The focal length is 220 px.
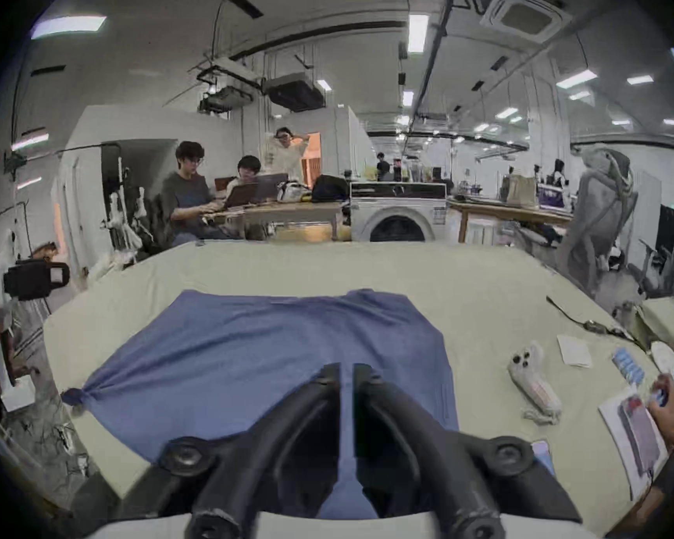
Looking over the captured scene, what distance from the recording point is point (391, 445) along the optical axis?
6.1 cm

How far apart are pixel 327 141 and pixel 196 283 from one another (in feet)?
19.769

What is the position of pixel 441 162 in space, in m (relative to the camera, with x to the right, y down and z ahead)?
(3.580, -3.708, 6.579)

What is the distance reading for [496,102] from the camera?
4642 millimetres

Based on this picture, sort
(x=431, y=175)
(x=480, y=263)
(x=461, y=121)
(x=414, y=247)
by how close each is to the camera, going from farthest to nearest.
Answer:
(x=461, y=121), (x=431, y=175), (x=414, y=247), (x=480, y=263)

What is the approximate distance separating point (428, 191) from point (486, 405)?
120.4cm

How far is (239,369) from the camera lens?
323 mm

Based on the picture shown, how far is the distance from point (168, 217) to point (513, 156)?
8513 millimetres

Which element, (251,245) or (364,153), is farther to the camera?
(364,153)

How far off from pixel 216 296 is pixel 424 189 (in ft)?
3.894

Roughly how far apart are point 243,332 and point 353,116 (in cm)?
689.1

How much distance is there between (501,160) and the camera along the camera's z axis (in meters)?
5.324

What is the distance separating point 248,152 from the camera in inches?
210.50

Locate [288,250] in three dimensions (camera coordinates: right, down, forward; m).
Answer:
(-0.218, -0.084, 0.979)

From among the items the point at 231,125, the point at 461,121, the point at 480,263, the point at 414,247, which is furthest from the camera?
the point at 461,121

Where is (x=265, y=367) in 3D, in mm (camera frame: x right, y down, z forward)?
(-117, 160, 329)

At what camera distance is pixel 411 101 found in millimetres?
5147

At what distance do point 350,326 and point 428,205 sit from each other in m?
1.061

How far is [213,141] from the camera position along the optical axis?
4501 mm

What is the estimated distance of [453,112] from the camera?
5.966 meters

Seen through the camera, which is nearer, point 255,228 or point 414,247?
point 414,247

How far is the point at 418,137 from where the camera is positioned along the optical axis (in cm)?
663.3

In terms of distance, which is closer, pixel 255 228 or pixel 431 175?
pixel 431 175
